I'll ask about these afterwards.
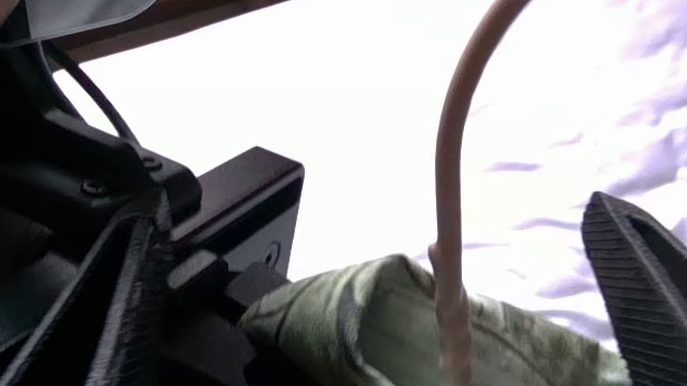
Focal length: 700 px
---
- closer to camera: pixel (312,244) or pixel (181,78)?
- pixel (312,244)
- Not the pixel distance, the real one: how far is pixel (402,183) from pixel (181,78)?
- roughly 24.1 cm
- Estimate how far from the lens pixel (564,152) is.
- roughly 62.6 cm
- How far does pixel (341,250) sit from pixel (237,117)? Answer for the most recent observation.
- roughly 16.8 cm
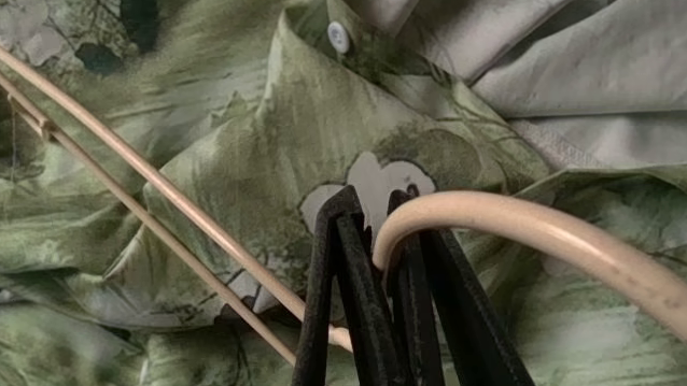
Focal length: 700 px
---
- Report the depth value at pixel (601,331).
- roughly 27.9 cm
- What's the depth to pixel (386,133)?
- roughly 26.3 cm
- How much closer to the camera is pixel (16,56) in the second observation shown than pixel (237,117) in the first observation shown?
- 35.8 cm
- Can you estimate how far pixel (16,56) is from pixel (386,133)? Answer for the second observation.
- roughly 15.8 cm
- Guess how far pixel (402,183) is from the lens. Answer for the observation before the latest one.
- roughly 60.8 cm
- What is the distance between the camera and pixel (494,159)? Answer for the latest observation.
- roughly 26.3 cm
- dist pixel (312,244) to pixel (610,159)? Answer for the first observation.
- roughly 27.7 cm
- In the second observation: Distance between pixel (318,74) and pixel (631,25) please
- roughly 12.6 cm
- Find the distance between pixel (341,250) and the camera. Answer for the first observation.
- roughly 57.6 cm
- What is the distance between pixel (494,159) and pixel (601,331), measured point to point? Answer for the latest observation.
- roughly 8.5 cm
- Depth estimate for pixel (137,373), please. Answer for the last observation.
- roughly 30.5 cm
